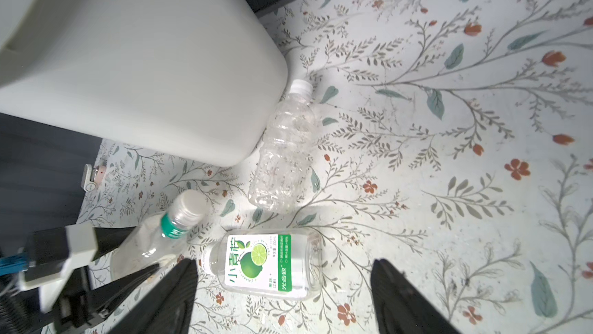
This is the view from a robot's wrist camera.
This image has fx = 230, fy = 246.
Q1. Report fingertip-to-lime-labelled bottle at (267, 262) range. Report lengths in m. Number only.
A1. 0.182

